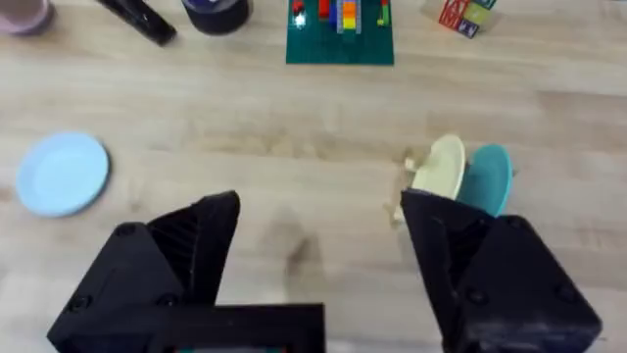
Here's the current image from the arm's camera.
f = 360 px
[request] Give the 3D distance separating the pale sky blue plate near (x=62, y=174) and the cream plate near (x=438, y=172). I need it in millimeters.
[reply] roughly 476 millimeters
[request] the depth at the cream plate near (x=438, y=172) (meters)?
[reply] roughly 0.409 meters
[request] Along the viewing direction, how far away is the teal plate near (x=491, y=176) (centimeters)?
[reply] roughly 39.4 centimeters
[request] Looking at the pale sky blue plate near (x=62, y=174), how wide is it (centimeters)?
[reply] roughly 12.4 centimeters
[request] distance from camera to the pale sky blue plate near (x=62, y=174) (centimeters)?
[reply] roughly 46.9 centimeters
